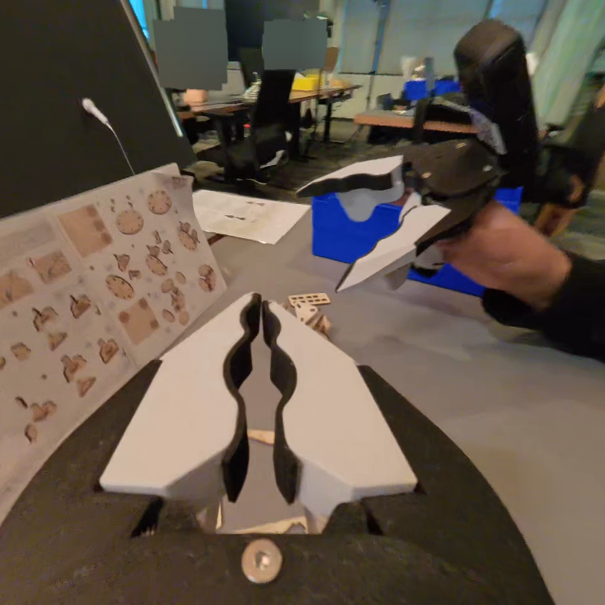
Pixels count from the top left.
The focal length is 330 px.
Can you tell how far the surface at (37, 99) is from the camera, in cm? Around 28.2 cm.
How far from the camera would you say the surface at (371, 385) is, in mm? Around 89 mm.
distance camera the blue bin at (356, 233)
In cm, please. Around 52.5 cm.
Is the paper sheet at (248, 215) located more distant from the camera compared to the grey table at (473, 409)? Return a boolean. True
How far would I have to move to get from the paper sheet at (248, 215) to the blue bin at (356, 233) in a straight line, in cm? Around 27.7 cm.
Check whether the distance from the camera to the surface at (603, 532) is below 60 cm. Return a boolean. True
